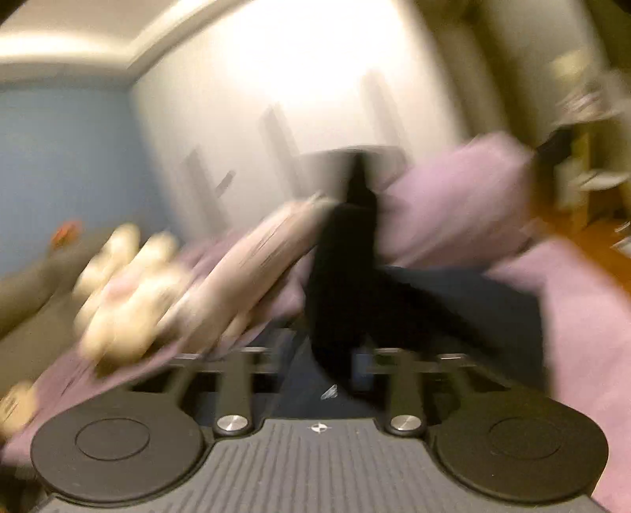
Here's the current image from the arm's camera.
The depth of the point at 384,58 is 173.6 cm.
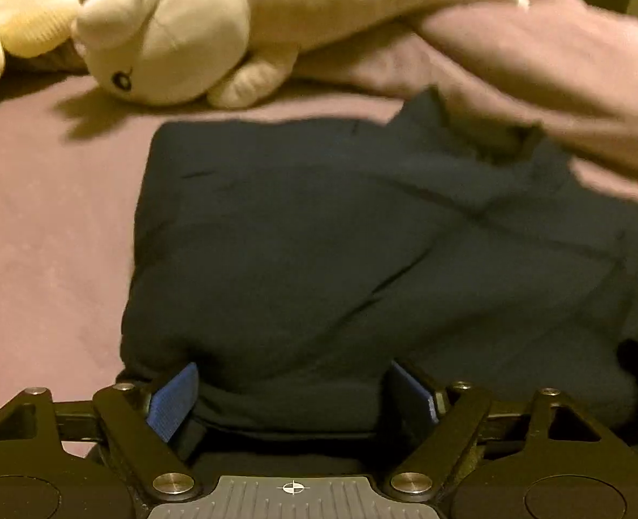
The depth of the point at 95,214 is 26.2 cm.
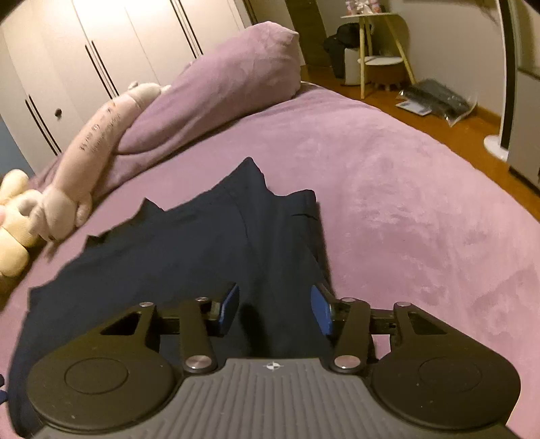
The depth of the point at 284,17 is 271.4 cm.
